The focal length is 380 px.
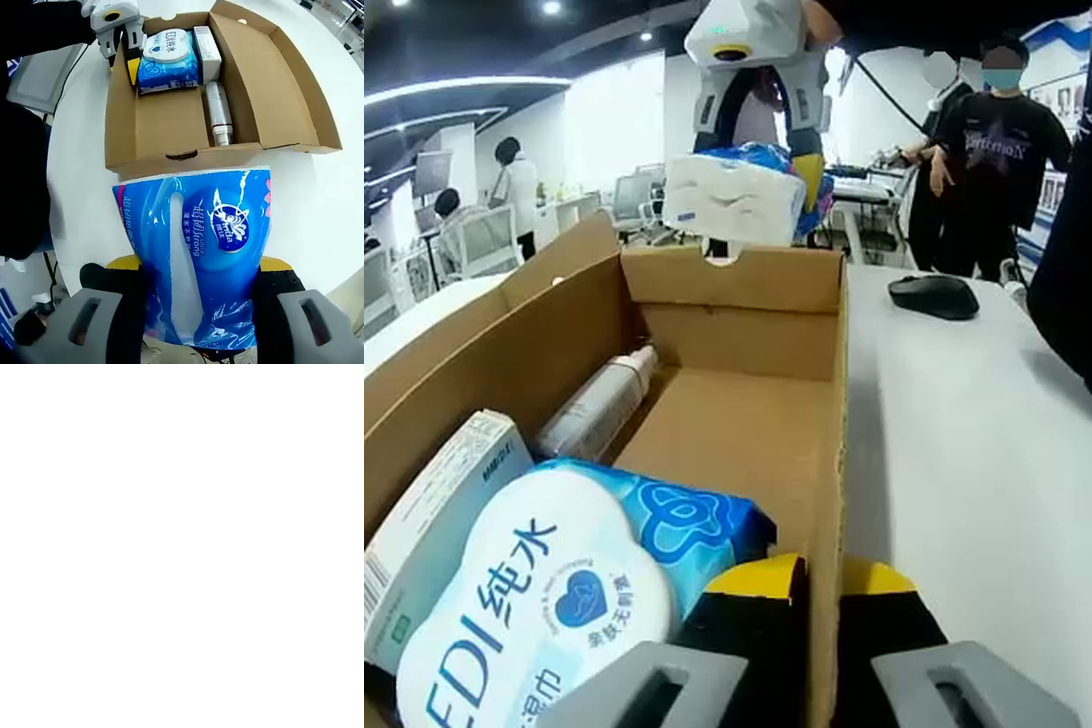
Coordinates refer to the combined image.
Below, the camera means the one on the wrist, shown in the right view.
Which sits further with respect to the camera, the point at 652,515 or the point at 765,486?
the point at 765,486

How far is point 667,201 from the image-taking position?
0.25 metres

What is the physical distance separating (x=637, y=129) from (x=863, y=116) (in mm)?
2636

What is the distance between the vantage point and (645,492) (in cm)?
11.3

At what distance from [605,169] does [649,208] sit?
112.7cm

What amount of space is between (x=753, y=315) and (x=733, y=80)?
0.20 metres

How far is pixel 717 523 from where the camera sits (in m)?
0.10

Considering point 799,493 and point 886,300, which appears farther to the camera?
point 886,300

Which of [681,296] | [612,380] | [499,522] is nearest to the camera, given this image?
[499,522]

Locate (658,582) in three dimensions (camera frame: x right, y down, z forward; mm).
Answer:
(-19, 50, 77)

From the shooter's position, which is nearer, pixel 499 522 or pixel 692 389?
pixel 499 522

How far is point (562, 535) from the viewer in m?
0.09

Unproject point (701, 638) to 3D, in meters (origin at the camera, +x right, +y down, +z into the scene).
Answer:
(-0.008, 0.053, 0.059)

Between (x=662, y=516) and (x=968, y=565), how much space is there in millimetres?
128

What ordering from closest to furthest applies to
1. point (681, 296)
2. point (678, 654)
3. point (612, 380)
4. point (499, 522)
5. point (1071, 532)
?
point (678, 654) → point (499, 522) → point (1071, 532) → point (612, 380) → point (681, 296)

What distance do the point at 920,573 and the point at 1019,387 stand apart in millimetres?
188

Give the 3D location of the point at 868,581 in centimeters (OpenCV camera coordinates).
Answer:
(3.3, 5.4, 7.6)

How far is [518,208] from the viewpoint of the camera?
2.51 m

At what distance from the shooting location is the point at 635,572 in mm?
79

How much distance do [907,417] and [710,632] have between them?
187 millimetres

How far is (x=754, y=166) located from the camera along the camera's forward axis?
0.22 m

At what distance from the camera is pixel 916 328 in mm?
312

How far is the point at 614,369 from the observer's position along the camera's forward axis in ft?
0.74
